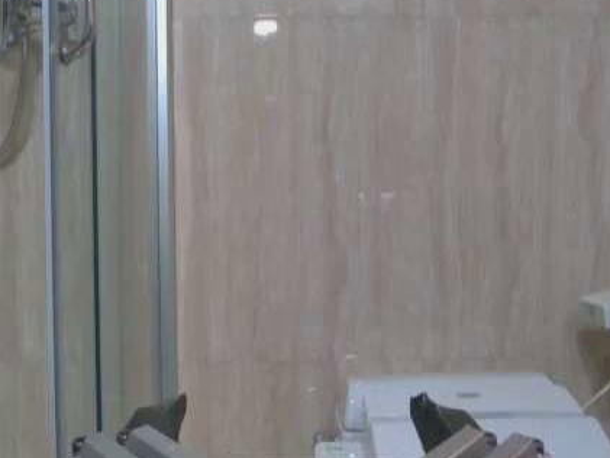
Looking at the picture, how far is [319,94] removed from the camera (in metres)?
1.035

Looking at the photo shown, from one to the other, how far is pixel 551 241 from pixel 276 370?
0.640 meters

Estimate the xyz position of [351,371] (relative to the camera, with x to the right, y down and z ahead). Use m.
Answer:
(0.097, 0.234, 1.010)

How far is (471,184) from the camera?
1.054 metres

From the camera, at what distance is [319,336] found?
1.013 meters

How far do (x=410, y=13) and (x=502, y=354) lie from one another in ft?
1.937

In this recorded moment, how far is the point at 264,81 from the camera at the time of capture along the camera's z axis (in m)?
1.026

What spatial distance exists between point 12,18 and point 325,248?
0.705 meters

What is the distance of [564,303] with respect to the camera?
1.051 meters

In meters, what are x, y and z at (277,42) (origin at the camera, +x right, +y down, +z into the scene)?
(-0.062, -0.298, 1.030)

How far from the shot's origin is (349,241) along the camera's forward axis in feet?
3.383

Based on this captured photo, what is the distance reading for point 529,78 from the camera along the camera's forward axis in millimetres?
1067

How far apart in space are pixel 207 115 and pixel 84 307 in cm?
48.9

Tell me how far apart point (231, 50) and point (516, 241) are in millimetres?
696

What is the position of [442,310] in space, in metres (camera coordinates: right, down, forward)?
(0.298, 0.137, 1.039)

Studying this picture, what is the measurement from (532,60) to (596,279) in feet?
1.265

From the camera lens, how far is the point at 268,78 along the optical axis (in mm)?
1027

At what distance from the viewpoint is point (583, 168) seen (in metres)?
1.066
